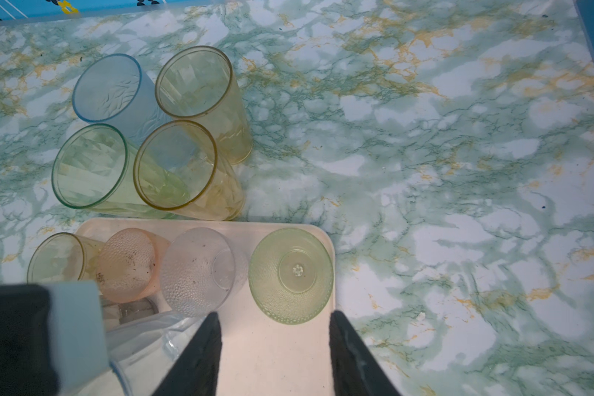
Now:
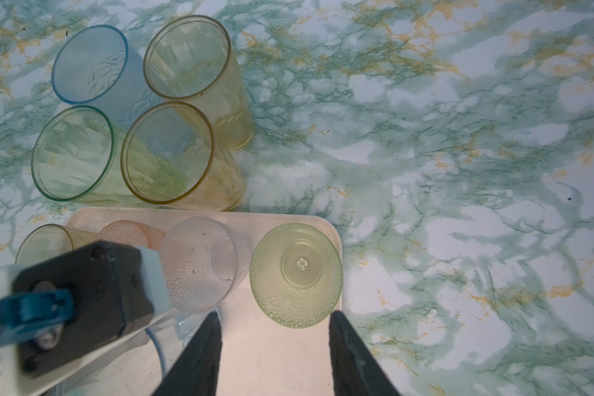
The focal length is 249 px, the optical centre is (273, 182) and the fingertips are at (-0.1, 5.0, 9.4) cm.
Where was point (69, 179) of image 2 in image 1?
[84, 189]
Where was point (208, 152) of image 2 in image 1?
[210, 165]
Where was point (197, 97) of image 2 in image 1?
[202, 116]
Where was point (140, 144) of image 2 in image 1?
[149, 158]
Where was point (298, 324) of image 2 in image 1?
[293, 321]
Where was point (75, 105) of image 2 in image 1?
[93, 123]
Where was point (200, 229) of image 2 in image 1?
[201, 241]
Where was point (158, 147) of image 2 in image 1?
[165, 160]
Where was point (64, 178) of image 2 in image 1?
[79, 189]
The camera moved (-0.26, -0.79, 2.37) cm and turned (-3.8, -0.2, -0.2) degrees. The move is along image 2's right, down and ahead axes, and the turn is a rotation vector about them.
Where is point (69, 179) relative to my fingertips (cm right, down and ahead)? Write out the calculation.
In image 1: (84, 189)
Lens distortion: small
With the camera's turn undone = (84, 189) rotated by (3.8, 0.2, 0.2) degrees = (85, 172)
Parallax in x = 85 - 69 = 16 px
Pixels from centre = 85 - 273 = -188 px
Depth = (focal length * move right - pixels from centre * move ahead) / parallax = (249 * (-0.26) - (-188) * 2.37) / 16 = (-64.74 - (-445.56)) / 16 = 380.82 / 16 = 23.8 cm
Right of the camera ≈ -19.7 cm
Down from the camera ≈ -0.3 cm
From the fingertips = (right, down, depth) - fingertips = (-19.7, -0.3, 23.8) - (-0.1, 5.0, 9.4) = (-19.6, -5.3, 14.4) cm
If I closed now, would that point be between the fingertips? no
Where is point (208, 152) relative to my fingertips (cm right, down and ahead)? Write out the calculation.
In image 1: (210, 165)
Lens distortion: small
With the camera's turn undone = (210, 165) rotated by (3.8, 0.2, 0.2) degrees = (211, 148)
Parallax in y = 148 - 152 = -4 px, too small to triangulate
Estimated depth ≈ 20.6 cm
Right of the camera ≈ -5.4 cm
Down from the camera ≈ -2.3 cm
From the fingertips = (right, down, depth) - fingertips = (-5.4, -2.3, 20.6) - (-0.1, 5.0, 9.4) = (-5.3, -7.3, 11.2) cm
If I closed now, would that point be between the fingertips? no
